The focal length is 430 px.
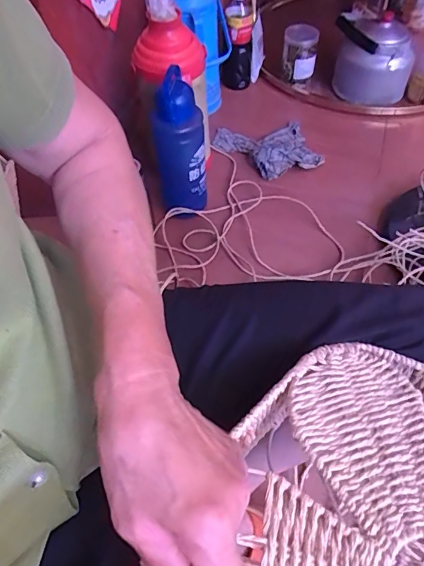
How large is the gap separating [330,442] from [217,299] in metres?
0.17

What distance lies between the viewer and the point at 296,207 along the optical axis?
0.98m

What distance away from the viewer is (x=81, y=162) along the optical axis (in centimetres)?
31.2

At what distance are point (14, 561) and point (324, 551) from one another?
20.1 centimetres

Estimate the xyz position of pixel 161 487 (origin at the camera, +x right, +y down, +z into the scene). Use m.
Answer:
(-0.025, 0.102, 0.217)

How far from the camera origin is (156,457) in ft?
0.73

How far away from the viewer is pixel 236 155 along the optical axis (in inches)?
42.49

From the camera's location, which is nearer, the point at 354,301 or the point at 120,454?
the point at 120,454

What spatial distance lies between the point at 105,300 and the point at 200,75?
72.2 centimetres

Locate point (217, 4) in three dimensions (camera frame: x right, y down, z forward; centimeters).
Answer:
(1.4, -64.3, 97.3)

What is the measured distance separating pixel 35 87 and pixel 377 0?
124.6cm

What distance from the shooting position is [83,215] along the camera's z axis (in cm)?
30.1

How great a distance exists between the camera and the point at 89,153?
31.3 centimetres

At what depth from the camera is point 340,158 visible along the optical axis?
3.688ft

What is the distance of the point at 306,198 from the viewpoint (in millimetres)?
993

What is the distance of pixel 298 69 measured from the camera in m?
1.12

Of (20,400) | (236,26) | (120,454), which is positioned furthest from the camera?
(236,26)

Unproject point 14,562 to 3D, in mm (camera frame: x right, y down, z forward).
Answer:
(-128, 181, 286)

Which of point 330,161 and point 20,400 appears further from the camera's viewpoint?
point 330,161

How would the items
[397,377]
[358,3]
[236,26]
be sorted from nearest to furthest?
[397,377] < [236,26] < [358,3]

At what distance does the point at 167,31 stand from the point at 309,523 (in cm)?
82.4

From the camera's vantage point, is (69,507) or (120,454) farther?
(69,507)

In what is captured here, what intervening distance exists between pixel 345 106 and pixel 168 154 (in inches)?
22.04
